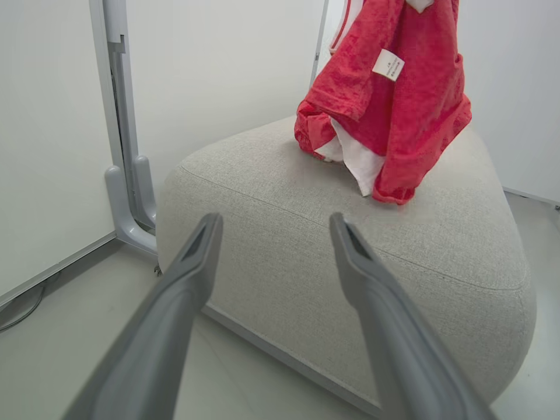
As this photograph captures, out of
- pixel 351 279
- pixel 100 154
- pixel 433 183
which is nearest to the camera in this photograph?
pixel 351 279

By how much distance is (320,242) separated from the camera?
0.351m

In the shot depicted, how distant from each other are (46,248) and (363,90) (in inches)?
25.11

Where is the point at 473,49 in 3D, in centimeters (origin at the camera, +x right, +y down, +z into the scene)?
(76.3, -63.3, 106.1)

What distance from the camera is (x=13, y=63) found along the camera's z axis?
1.330 ft

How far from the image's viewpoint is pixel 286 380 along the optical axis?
0.520 m

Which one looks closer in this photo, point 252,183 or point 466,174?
point 252,183

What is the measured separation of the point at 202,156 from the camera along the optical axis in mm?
478

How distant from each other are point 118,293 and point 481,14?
150.0 cm

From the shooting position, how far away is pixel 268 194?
39.5cm

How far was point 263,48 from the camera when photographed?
0.969 metres

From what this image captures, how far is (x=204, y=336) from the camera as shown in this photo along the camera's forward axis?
22.52 inches

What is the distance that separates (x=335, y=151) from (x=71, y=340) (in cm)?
59.1

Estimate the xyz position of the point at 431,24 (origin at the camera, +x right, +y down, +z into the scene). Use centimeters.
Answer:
(16.2, -19.9, 29.1)

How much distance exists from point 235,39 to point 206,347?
82.0 centimetres

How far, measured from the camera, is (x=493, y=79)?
1.080 meters

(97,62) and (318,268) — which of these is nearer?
(318,268)

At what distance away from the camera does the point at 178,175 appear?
463 mm

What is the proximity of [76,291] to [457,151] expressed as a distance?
888mm

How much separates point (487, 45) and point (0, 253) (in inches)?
62.01

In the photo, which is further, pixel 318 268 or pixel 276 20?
pixel 276 20

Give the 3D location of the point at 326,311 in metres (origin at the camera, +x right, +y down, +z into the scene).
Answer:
(0.059, 0.129, 0.365)

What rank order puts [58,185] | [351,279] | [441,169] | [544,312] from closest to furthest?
1. [351,279]
2. [441,169]
3. [58,185]
4. [544,312]
